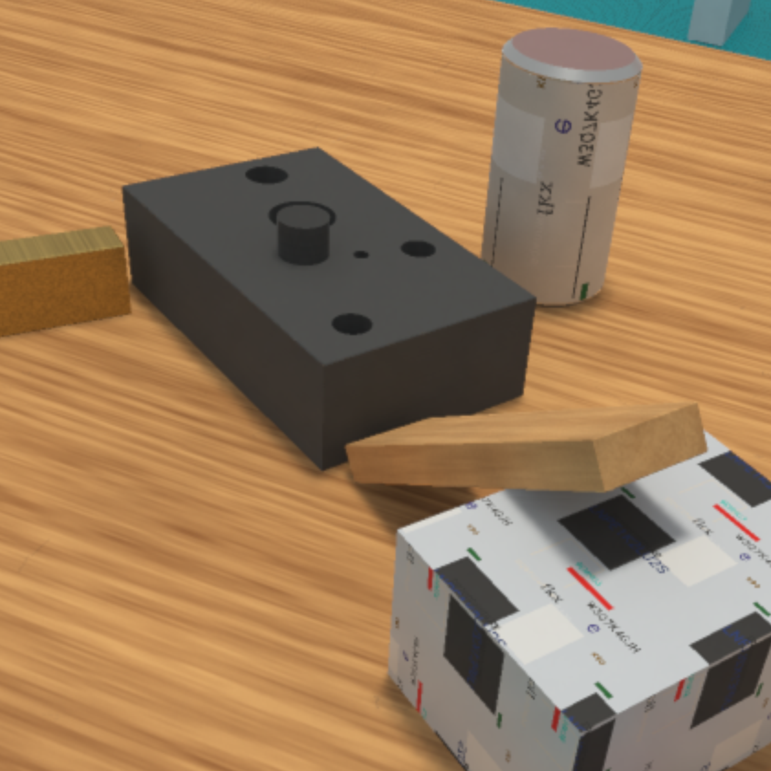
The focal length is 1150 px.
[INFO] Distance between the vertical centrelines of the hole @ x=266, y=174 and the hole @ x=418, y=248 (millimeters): 99
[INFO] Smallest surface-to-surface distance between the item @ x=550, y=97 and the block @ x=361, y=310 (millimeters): 45
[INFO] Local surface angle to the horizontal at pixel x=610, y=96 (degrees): 90
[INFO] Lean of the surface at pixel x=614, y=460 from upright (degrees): 35
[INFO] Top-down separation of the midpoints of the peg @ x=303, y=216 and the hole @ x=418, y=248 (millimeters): 51
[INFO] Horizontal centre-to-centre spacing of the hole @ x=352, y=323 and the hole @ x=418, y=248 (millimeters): 73
